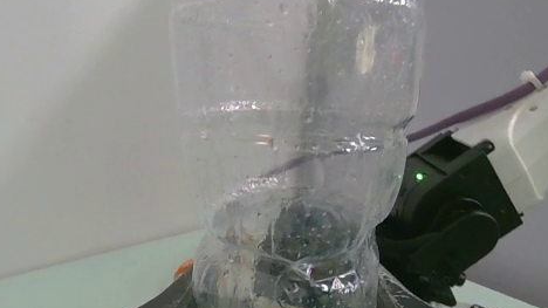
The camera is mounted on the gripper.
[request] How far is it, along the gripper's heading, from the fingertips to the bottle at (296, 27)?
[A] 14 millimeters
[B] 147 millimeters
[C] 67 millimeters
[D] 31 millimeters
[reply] A
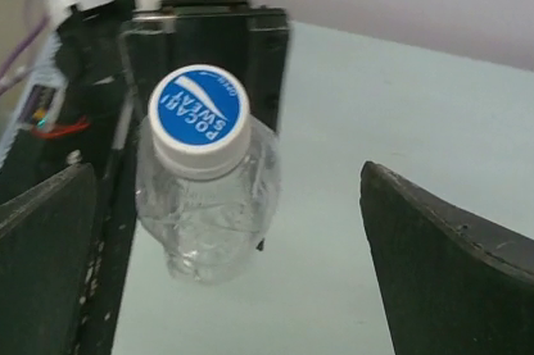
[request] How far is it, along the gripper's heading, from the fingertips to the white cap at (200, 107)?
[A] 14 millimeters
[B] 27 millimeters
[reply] A
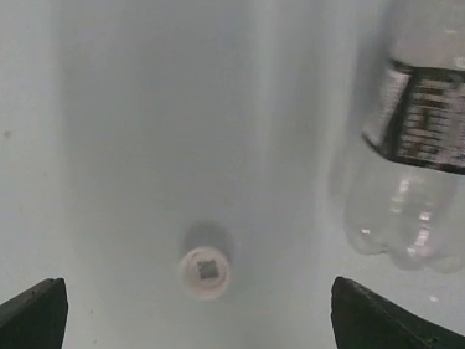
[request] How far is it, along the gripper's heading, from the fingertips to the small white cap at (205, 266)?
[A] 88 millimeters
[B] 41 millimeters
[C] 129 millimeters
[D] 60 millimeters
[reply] A
